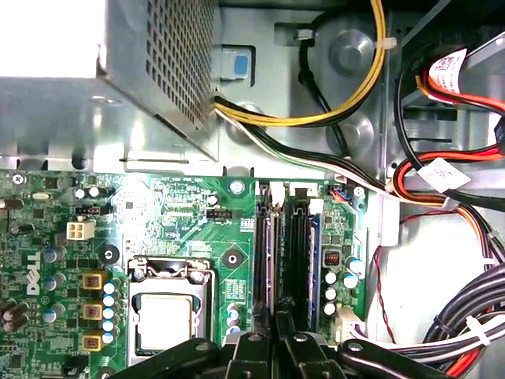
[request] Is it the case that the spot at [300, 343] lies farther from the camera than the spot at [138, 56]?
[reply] yes
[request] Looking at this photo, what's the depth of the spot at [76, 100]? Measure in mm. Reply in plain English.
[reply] 61 mm, roughly.
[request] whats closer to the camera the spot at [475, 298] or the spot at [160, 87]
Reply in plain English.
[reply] That would be the spot at [160, 87].
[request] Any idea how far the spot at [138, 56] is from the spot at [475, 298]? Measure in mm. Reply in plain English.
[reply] I get 161 mm.
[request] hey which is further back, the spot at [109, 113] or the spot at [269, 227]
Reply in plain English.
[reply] It's the spot at [269, 227].
